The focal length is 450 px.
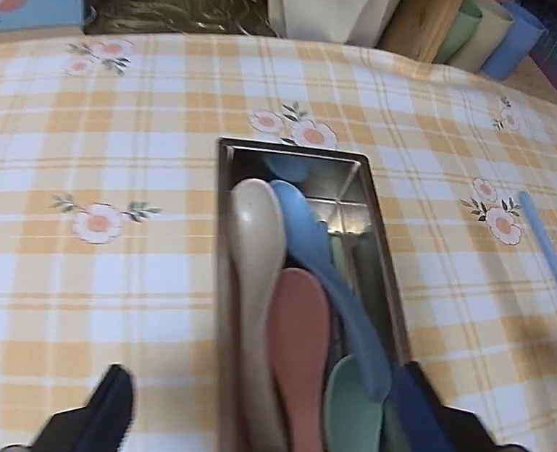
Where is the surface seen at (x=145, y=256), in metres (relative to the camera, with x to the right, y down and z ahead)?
(-0.077, 0.018, 0.252)

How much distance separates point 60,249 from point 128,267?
0.145ft

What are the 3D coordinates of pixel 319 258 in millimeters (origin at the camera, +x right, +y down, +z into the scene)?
(24, 19, 257)

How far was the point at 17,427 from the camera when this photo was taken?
0.584 feet

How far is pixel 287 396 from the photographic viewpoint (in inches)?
8.09

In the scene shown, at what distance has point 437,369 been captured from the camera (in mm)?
252

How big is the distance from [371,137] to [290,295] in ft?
0.609

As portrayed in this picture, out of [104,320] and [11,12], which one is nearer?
[104,320]

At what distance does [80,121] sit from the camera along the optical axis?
0.998 ft

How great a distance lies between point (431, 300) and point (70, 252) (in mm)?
229

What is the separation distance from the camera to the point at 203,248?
0.265 meters

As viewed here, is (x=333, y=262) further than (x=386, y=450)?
Yes

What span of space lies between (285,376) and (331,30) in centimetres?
34.4

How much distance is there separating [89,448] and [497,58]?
2.082 ft

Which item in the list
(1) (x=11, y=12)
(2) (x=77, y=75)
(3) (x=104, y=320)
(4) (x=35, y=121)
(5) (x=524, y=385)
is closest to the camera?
(3) (x=104, y=320)

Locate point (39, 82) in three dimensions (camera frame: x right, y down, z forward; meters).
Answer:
(-0.197, -0.122, 0.321)

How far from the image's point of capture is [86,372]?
8.05 inches

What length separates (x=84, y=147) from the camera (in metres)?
0.290

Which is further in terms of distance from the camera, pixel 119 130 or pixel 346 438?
pixel 119 130

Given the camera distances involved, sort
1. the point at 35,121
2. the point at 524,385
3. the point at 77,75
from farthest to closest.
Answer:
the point at 77,75, the point at 35,121, the point at 524,385

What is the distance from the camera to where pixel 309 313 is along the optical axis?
22.9 cm

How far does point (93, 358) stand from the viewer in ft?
0.689

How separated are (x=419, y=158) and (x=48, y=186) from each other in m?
0.289
